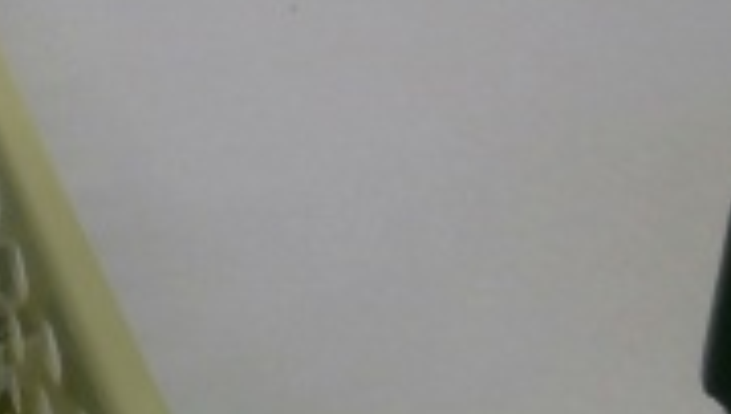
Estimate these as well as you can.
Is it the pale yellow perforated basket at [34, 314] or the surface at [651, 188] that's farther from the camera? surface at [651, 188]
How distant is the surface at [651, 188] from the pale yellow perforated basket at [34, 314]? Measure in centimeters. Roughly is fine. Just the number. 21
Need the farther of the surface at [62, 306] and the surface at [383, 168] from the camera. surface at [383, 168]
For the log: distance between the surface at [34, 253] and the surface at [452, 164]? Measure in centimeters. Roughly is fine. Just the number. 17
